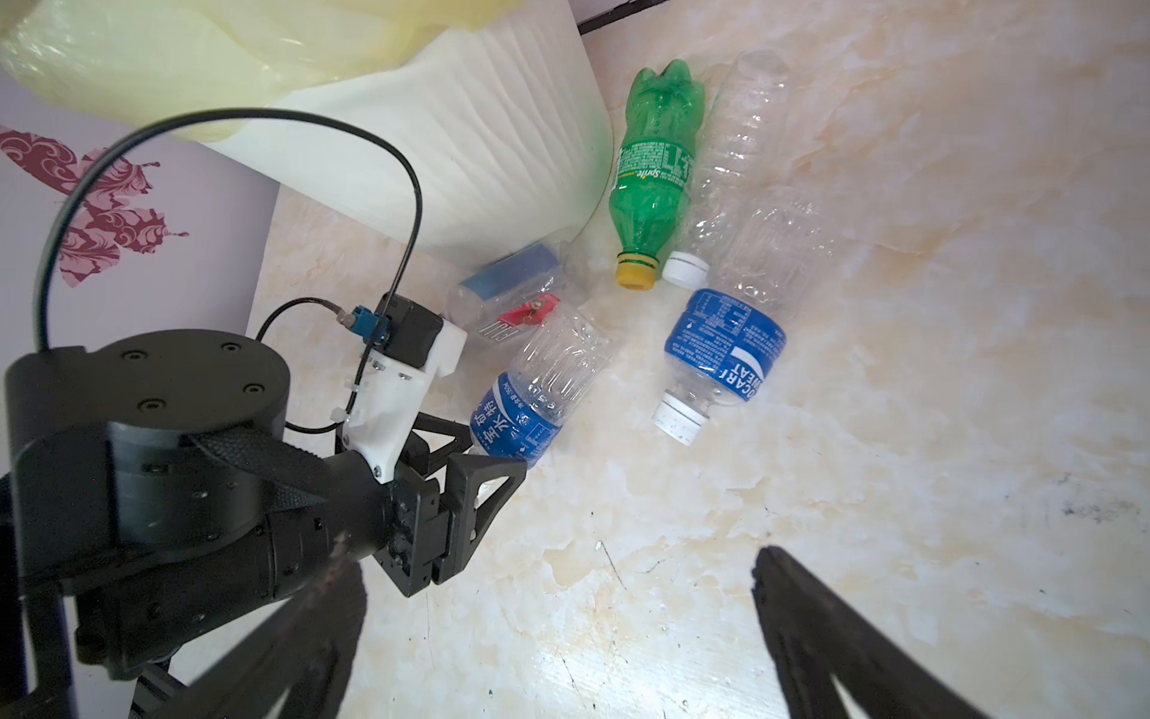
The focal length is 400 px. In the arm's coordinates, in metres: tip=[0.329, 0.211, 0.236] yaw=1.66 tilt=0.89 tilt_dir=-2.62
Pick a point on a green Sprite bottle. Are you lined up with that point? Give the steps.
Green Sprite bottle: pixel (653, 186)
Going straight down, the gripper lands at: (701, 512)
Offset right in the picture ~ 0.000 m
Offset up in the picture ~ 0.210 m
Picture right, in the arm's axes = (cos(yaw), sin(yaw)) = (cos(1.66), sin(1.66)) = (-0.089, 0.996)
Picture up, in the arm's axes = (-sin(yaw), cos(yaw)) = (-0.996, -0.089)
Move = offset right * picture right + offset up * picture up = 0.000 * (-0.089, 0.996) + 0.210 * (-0.996, -0.089) = (-0.209, -0.019) m
Target = tip + move = (0.329, 0.211) + (-0.209, -0.019) = (0.120, 0.192) m
Length of the move = sqrt((-0.209)**2 + (-0.019)**2) = 0.210 m
Lined up (within 0.02 m)? 0.210 >= 0.02, so no
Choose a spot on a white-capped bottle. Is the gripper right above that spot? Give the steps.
White-capped bottle: pixel (725, 348)
Going straight down, the gripper lands at: (701, 512)
Offset right in the picture ~ 0.033 m
Offset up in the picture ~ 0.089 m
Picture right, in the arm's axes = (cos(yaw), sin(yaw)) = (cos(1.66), sin(1.66)) = (-0.089, 0.996)
Picture up, in the arm's axes = (-sin(yaw), cos(yaw)) = (-0.996, -0.089)
Move = offset right * picture right + offset up * picture up = 0.033 * (-0.089, 0.996) + 0.089 * (-0.996, -0.089) = (-0.092, 0.025) m
Target = tip + move = (0.329, 0.211) + (-0.092, 0.025) = (0.237, 0.236) m
Length of the move = sqrt((-0.092)**2 + 0.025**2) = 0.095 m
Lined up (within 0.02 m)? 0.095 >= 0.02, so no
